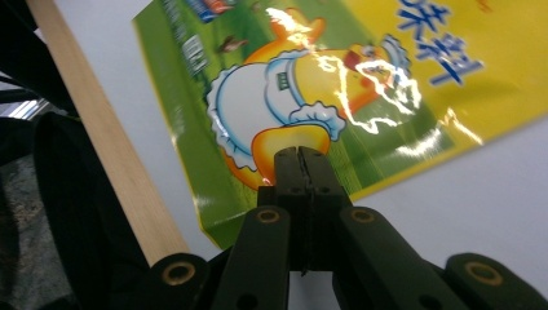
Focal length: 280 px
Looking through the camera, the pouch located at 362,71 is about 0.132 m away.
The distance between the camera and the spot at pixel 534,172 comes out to 0.109 m.
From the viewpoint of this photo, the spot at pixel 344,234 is 0.069 m away.
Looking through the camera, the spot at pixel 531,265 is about 0.103 m away.
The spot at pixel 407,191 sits 0.119 m from the camera.
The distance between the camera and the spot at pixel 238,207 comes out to 0.136 m.
